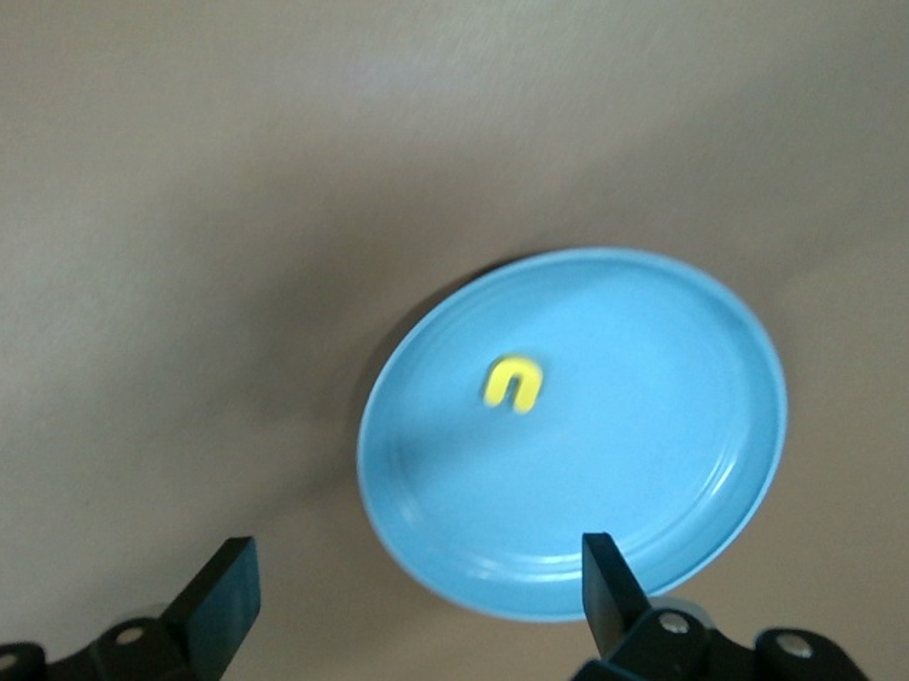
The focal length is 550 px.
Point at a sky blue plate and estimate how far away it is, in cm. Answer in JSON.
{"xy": [638, 456], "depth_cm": 27.8}
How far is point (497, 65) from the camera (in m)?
0.214
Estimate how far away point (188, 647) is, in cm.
11.1
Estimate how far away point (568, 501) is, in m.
0.286
